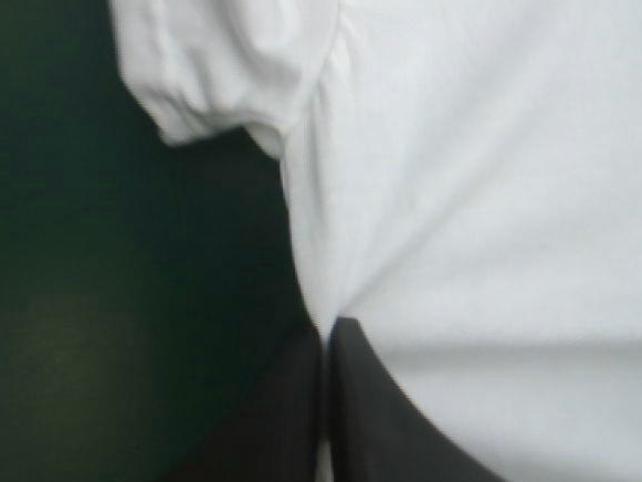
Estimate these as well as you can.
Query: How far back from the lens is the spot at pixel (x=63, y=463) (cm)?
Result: 22.2
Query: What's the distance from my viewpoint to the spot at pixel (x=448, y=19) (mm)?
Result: 200
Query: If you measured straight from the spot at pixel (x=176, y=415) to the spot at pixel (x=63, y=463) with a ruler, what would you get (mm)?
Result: 48
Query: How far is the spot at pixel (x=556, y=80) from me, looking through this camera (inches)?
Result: 8.2
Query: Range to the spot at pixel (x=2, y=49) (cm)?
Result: 20.4
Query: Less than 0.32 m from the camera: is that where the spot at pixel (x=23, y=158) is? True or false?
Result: true
